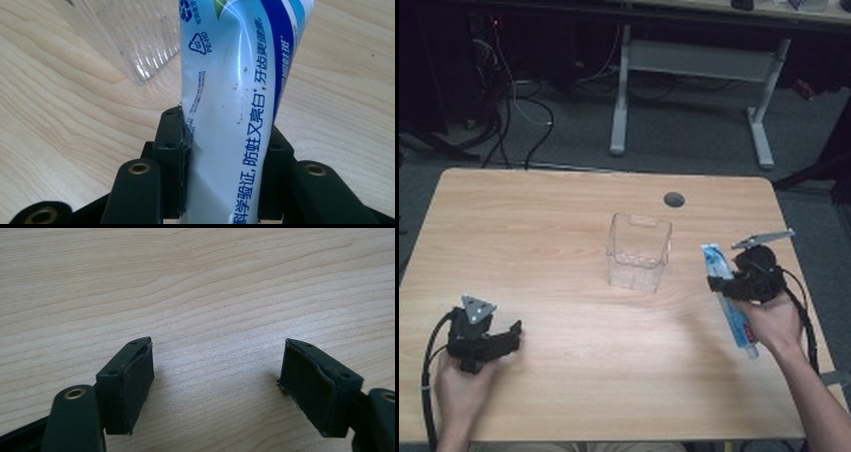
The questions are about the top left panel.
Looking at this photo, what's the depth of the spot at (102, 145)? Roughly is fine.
The distance between the lens and the spot at (102, 145) is 20cm.

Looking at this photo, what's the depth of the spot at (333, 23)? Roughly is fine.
The distance between the lens and the spot at (333, 23) is 23cm.

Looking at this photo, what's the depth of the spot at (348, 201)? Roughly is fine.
The distance between the lens and the spot at (348, 201) is 6cm.

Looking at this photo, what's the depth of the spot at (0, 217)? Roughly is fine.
The distance between the lens and the spot at (0, 217) is 19cm.

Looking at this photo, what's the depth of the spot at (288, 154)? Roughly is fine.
The distance between the lens and the spot at (288, 154) is 7cm.

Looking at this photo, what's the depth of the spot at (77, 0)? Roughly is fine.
The distance between the lens and the spot at (77, 0) is 13cm.

